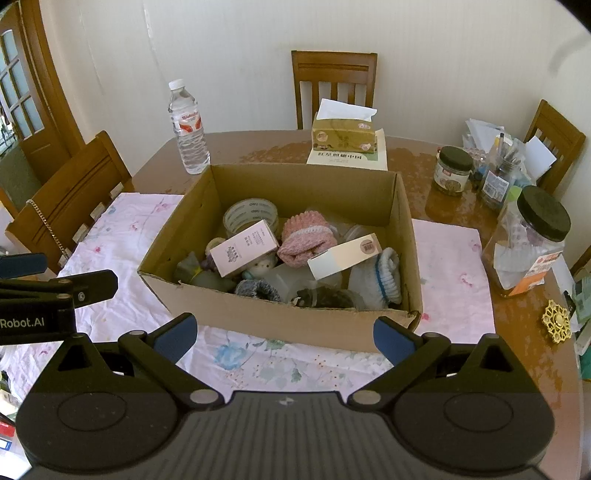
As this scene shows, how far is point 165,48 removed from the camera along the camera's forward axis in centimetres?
105.1

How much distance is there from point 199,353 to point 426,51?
53.61 inches

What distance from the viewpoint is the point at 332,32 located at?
0.91m

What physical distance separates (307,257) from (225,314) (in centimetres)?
11.3

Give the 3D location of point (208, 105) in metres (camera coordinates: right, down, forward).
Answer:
(-0.426, -0.808, 1.310)

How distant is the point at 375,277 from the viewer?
11.64 inches

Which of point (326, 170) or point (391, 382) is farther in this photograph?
point (326, 170)

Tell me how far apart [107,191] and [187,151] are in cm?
29.2

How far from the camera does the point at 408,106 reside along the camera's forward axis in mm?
1087

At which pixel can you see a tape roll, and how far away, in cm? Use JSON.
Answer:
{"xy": [251, 214], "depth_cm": 44.3}

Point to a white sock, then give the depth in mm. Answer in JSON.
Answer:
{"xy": [381, 281], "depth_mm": 289}

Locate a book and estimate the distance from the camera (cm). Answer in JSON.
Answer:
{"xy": [376, 160], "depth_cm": 51.7}

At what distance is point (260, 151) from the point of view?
24.36 inches

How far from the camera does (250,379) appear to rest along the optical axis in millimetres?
293

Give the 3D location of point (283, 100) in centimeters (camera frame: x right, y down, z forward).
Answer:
(-1.7, -76.4, 122.3)

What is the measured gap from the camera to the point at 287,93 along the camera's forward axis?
1189 millimetres

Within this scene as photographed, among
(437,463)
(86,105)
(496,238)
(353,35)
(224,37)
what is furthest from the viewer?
(86,105)

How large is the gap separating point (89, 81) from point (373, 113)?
1835mm

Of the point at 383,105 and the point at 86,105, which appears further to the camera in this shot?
the point at 86,105

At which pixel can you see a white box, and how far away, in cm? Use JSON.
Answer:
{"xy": [345, 255], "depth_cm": 26.5}

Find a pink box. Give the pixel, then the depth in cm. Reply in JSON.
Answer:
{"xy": [244, 247], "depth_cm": 32.3}

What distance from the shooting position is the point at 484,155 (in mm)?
543

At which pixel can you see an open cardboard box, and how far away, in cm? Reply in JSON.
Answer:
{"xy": [296, 325], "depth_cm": 26.5}
